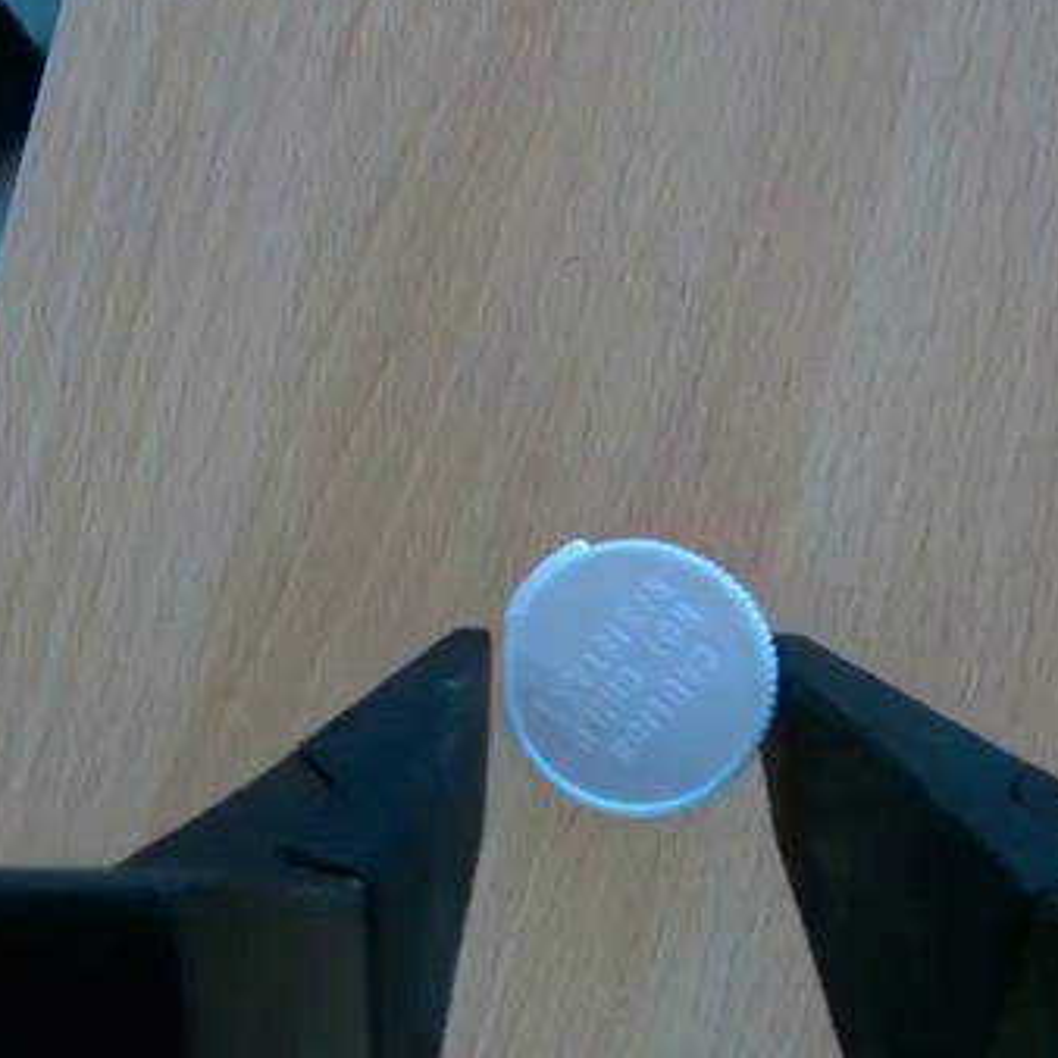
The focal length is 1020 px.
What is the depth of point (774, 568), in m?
0.157
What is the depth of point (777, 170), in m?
0.156
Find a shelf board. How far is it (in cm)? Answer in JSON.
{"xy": [937, 305], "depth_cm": 15.4}
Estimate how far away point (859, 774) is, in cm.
7.9
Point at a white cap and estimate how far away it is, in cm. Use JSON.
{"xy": [636, 677], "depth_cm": 9.8}
